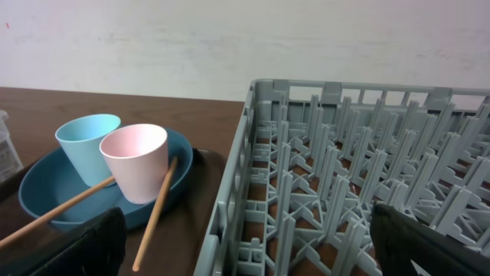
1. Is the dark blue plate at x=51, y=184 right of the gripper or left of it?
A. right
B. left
B. left
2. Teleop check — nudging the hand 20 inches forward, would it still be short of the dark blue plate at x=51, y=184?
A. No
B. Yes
A. No
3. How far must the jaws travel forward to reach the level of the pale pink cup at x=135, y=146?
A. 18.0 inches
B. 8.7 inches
B. 8.7 inches
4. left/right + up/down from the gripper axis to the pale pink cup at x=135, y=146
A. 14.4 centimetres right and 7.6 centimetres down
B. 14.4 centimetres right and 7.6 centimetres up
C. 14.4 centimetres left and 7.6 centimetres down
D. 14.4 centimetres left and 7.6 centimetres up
C. 14.4 centimetres left and 7.6 centimetres down
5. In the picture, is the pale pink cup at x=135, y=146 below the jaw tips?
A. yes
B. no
B. no
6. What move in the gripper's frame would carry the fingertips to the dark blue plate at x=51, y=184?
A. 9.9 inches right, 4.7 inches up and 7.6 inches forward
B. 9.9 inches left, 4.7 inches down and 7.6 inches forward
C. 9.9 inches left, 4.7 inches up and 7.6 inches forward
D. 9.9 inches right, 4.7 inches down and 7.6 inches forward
B. 9.9 inches left, 4.7 inches down and 7.6 inches forward
